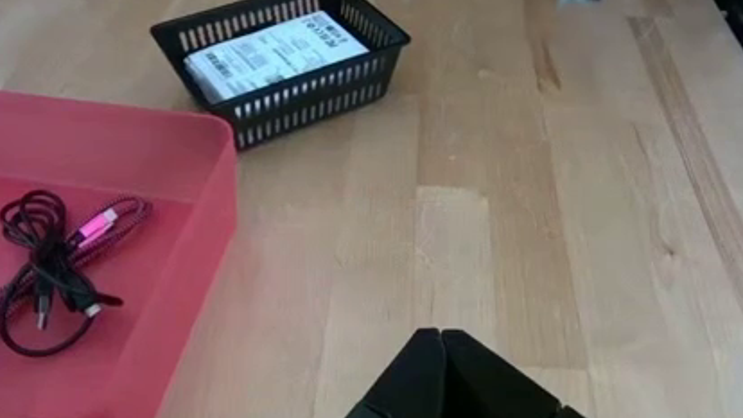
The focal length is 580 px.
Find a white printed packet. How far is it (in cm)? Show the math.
Position in the image: (277, 51)
Endpoints: (196, 81), (347, 30)
Size in pixels = √((347 − 196)² + (81 − 30)²) = 159 px
True size ≈ 12.1 cm
Distance = focal length × true size / size in pixels = 580 × 12.1 / 159 = 44.1 cm
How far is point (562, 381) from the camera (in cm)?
30.4
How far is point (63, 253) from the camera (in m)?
0.33
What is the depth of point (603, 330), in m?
0.32
